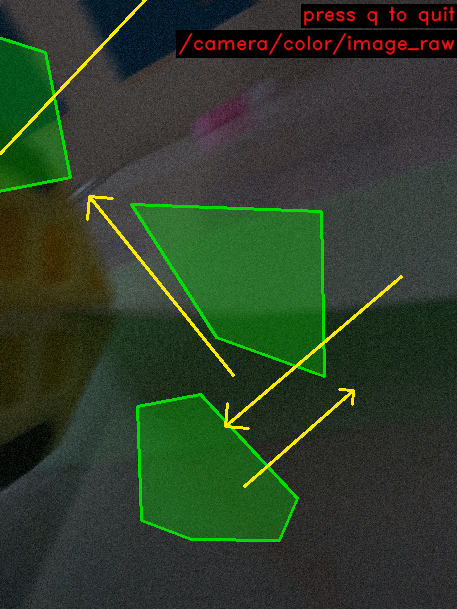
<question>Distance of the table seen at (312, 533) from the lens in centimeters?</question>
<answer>5cm</answer>
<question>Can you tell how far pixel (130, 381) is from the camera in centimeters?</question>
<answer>10cm</answer>
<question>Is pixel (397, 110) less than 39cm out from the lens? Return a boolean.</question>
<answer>true</answer>
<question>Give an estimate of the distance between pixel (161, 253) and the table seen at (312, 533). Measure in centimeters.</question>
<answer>14cm</answer>
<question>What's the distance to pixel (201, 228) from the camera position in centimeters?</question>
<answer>18cm</answer>
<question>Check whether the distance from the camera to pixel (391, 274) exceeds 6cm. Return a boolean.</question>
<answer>true</answer>
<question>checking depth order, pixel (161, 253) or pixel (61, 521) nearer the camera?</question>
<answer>pixel (61, 521)</answer>
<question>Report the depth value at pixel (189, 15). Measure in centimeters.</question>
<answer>60cm</answer>
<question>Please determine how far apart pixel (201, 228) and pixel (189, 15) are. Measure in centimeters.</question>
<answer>60cm</answer>
